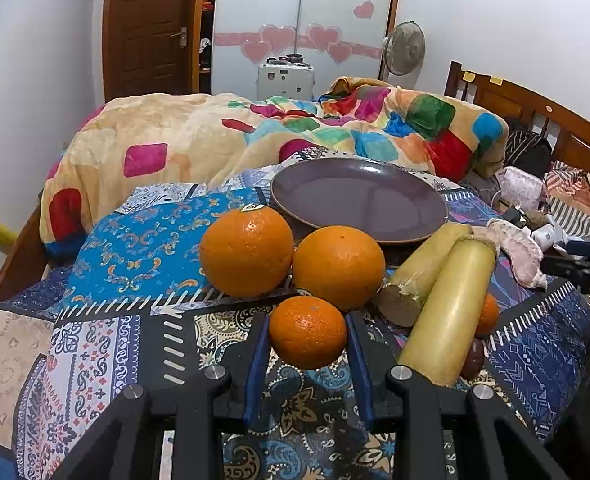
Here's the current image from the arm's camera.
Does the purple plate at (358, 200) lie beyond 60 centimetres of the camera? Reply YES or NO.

NO

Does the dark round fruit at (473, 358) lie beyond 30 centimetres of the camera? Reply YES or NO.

NO

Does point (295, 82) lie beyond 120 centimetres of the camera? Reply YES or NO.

YES

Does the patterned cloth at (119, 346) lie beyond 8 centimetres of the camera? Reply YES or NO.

YES

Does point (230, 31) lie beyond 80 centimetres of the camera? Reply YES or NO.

YES

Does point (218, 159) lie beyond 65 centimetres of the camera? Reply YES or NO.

NO

